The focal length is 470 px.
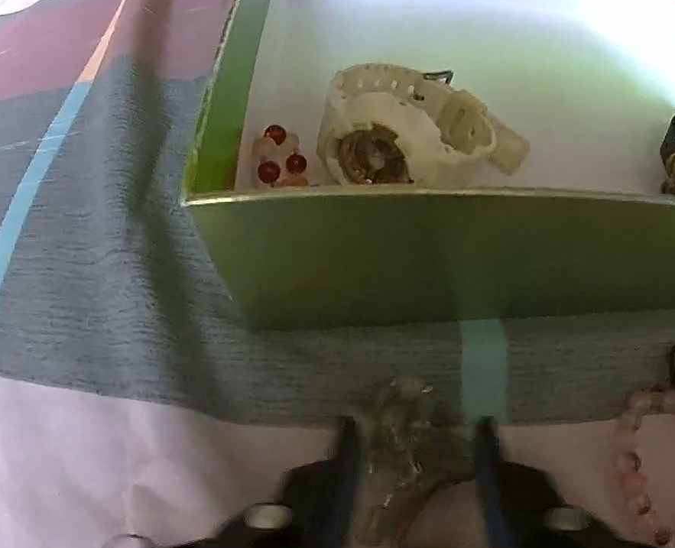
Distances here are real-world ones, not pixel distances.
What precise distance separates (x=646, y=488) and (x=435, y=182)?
125 millimetres

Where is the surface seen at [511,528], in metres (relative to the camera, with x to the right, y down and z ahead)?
(0.029, 0.044, 0.069)

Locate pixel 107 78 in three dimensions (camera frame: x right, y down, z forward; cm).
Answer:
(-11.9, -9.8, 20.2)

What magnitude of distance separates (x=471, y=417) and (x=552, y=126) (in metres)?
0.14

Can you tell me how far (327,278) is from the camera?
0.12m

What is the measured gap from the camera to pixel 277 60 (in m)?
0.21

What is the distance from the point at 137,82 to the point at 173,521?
0.612 feet

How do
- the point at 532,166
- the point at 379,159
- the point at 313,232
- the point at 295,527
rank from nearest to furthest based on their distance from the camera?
the point at 295,527, the point at 313,232, the point at 379,159, the point at 532,166

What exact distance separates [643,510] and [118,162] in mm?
235

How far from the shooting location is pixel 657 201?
0.09m

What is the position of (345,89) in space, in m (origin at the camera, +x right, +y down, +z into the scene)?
(0.001, -0.064, 0.154)

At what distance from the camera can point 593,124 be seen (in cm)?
19.3

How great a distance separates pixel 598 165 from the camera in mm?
181

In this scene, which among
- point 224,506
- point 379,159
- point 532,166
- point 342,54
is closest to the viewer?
point 224,506

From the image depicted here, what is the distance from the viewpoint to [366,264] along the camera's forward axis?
0.11 metres

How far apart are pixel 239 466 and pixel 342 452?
1.76 inches

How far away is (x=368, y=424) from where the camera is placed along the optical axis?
0.14 metres

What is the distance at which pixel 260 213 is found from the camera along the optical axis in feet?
0.30

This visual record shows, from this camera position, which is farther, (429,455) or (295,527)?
(429,455)

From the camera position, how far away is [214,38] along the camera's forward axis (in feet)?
0.74

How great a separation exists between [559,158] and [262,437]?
16.1 centimetres

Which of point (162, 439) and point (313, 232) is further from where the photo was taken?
point (162, 439)

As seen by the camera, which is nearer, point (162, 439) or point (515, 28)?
point (162, 439)
